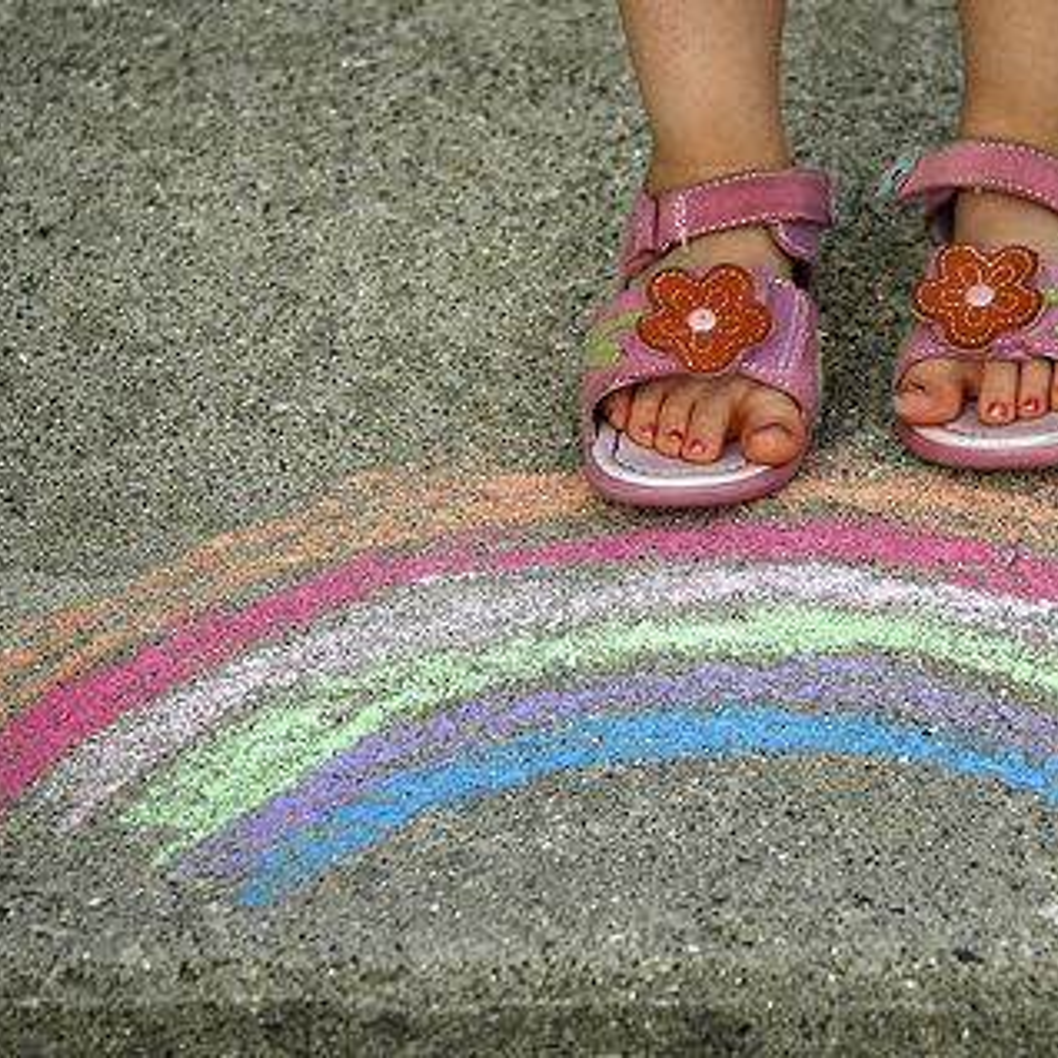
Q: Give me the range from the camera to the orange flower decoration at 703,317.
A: Estimated at 65.0 centimeters.
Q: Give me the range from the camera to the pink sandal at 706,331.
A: Estimated at 64.7 centimeters.
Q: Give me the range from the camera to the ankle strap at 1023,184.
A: Estimated at 67.0 centimeters.
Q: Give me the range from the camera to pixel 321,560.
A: Estimated at 65.1 centimeters.
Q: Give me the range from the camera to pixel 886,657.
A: Estimated at 61.2 centimeters.
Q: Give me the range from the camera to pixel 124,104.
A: Estimated at 82.0 centimeters.
